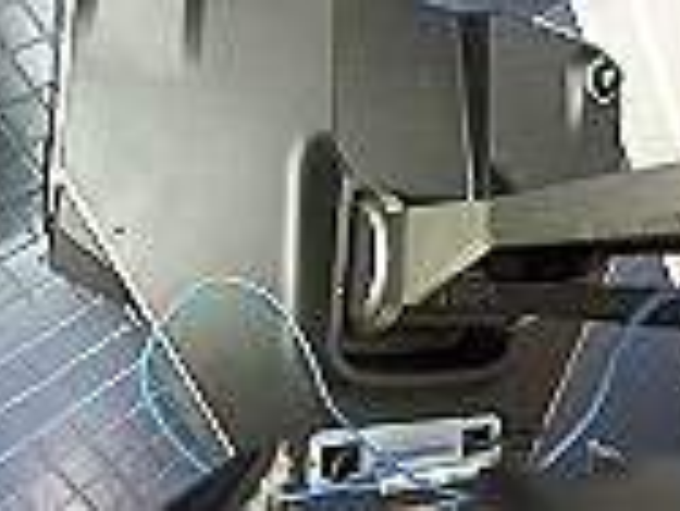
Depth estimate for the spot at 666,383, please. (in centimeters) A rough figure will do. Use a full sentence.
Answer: Looking through the camera, the spot at 666,383 is about 121 centimeters away.
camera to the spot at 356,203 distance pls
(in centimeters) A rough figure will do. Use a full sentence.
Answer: In this image, the depth of the spot at 356,203 is roughly 42 centimeters.
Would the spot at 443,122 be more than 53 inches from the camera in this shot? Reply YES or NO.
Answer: NO
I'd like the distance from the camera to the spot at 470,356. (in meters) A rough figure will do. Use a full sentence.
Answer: From where the picture was taken, the spot at 470,356 is about 0.51 meters away.
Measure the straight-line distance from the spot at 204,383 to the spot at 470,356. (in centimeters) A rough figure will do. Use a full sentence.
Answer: The estimated distance from the spot at 470,356 to the spot at 204,383 is 27 centimeters.
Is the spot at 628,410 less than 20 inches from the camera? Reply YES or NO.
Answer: NO
